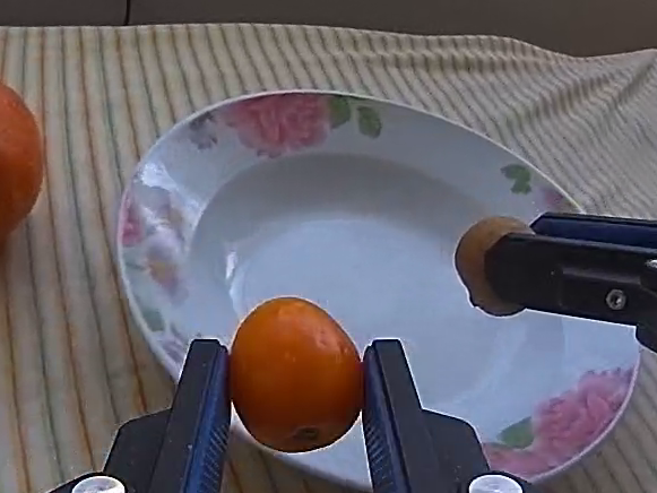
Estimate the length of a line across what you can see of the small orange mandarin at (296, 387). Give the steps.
Real size ≈ 2.8 cm
Opposite edges: (296, 297), (296, 452)
Apparent size = 452 - 297 = 155 px
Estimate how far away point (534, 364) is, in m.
0.220
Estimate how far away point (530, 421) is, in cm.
19.1
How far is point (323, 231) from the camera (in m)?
0.260
